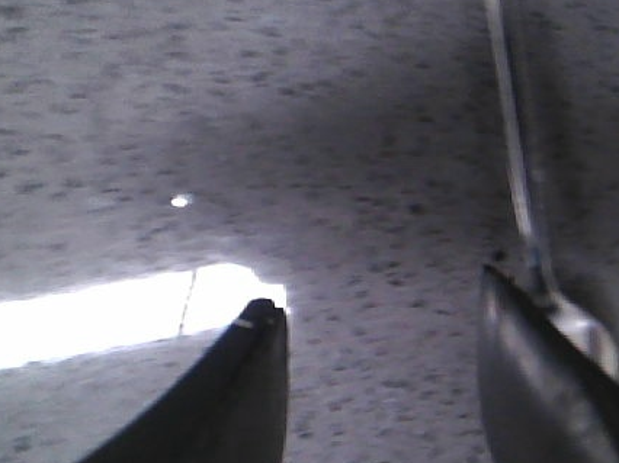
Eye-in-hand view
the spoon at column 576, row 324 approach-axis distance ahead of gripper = 0.072 metres
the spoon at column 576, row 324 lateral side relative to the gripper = right
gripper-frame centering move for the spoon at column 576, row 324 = 0.053 metres right, then 0.044 metres down
